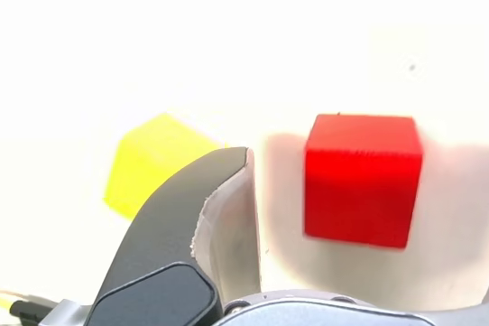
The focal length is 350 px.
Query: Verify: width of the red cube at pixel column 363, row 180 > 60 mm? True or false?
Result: False.
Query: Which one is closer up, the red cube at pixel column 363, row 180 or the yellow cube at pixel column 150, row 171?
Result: Between the red cube at pixel column 363, row 180 and the yellow cube at pixel column 150, row 171, the one closer to the camera is the red cube.
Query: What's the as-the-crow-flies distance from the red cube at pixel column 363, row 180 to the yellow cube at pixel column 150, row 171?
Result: Measured point to point, the red cube at pixel column 363, row 180 and the yellow cube at pixel column 150, row 171 are 8.7 cm apart.
